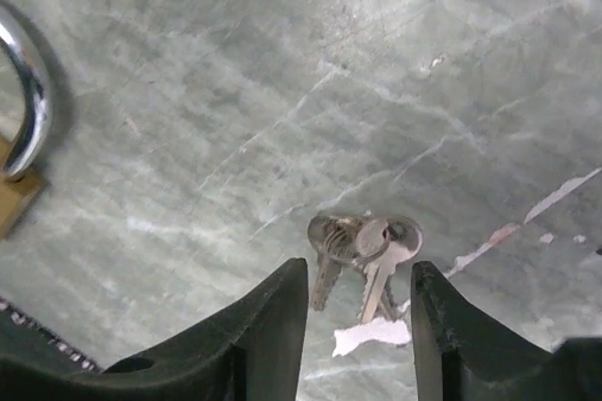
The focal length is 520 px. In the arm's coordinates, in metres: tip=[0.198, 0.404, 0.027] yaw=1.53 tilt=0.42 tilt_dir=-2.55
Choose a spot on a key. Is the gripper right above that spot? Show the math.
Key: pixel (393, 234)
Spot straight below the gripper: (370, 247)
Error right in the image ~ 0.007 m
Error up in the image ~ 0.005 m
Image right, in the arm's axes = (cos(yaw), sin(yaw)) = (cos(1.53), sin(1.53)) = (0.041, 0.999)
Image up, in the arm's axes = (-sin(yaw), cos(yaw)) = (-0.999, 0.041)
Move = error right * image right + error up * image up = 0.007 * (0.041, 0.999) + 0.005 * (-0.999, 0.041) = (-0.005, 0.007) m
New position = tip + move = (0.198, 0.404) + (-0.005, 0.007) = (0.193, 0.411) m
Length of the move = sqrt((-0.005)**2 + 0.007**2) = 0.009 m
Lined up (within 0.02 m)? 0.009 < 0.02, so yes
